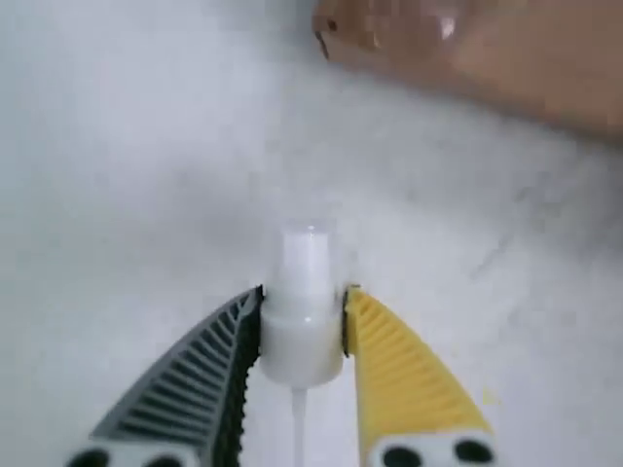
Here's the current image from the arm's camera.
Input: What depth would a depth sensor at the camera report for the surface at [240, 35]? [cm] Reply in plain English.
Output: Depth: 15.7 centimetres.
Input: What depth would a depth sensor at the camera report for the surface at [181, 321]? [cm] Reply in plain English.
Output: Depth: 19.0 centimetres.
Input: What depth would a depth sensor at the camera report for the surface at [378, 204]? [cm] Reply in plain English.
Output: Depth: 16.9 centimetres.
Input: What depth would a depth sensor at the camera report for the surface at [219, 208]? [cm] Reply in plain English.
Output: Depth: 17.6 centimetres.
Input: What depth would a depth sensor at the camera report for the surface at [577, 277]? [cm] Reply in plain English.
Output: Depth: 17.0 centimetres.
Input: What depth would a depth sensor at the camera report for the surface at [424, 314]? [cm] Reply in plain English.
Output: Depth: 18.0 centimetres.
